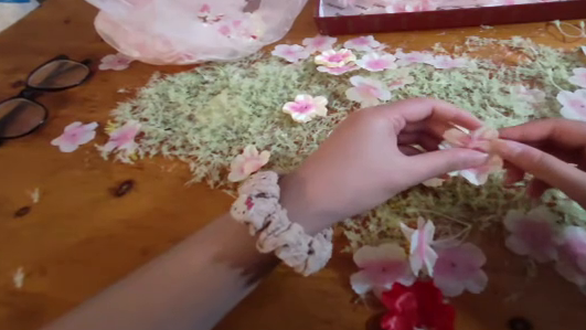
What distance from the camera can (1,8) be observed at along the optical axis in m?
0.909

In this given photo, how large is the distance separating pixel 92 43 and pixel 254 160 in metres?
0.326

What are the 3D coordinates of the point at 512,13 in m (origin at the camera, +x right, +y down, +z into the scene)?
(0.229, -0.200, 0.289)

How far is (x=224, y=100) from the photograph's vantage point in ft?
1.120

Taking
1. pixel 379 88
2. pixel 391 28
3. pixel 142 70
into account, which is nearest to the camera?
pixel 379 88

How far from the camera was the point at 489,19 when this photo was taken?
0.304m

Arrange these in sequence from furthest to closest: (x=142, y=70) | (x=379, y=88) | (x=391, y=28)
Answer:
(x=142, y=70), (x=391, y=28), (x=379, y=88)

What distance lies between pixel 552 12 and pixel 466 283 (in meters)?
0.336

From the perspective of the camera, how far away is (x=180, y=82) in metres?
0.379

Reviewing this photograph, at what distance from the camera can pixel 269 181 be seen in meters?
0.199

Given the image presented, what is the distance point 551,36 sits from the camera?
292 mm

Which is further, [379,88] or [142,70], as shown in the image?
[142,70]

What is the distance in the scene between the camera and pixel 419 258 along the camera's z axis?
0.229m

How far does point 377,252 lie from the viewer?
0.262 m

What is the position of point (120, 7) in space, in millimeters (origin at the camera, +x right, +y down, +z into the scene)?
(-168, -196, 325)

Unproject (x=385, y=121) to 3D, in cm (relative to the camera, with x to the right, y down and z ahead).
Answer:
(5.1, -3.0, 19.1)

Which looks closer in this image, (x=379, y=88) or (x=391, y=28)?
(x=379, y=88)

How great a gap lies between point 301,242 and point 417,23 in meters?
0.306

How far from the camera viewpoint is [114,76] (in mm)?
425

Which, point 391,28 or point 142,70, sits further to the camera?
point 142,70

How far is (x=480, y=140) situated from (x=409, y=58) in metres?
0.167

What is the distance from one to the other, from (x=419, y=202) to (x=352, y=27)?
0.249m

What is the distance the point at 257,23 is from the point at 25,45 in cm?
32.3
